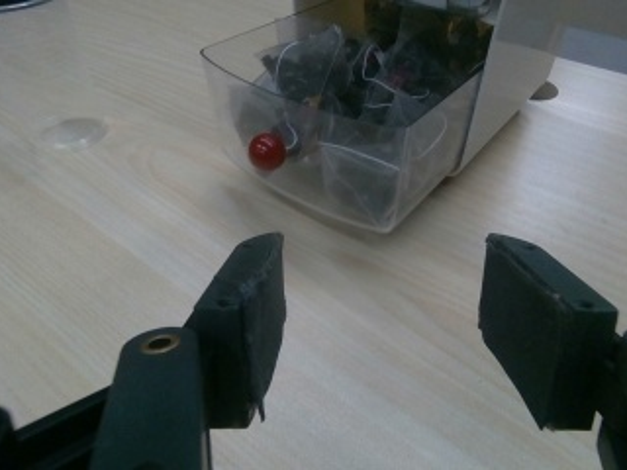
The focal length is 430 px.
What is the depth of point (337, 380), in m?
0.181
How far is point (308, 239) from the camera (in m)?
0.238
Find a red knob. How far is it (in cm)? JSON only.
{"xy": [267, 151], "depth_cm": 19.3}
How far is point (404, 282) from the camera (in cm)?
21.8
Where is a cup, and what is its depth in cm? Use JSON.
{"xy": [14, 34], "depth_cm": 23.1}
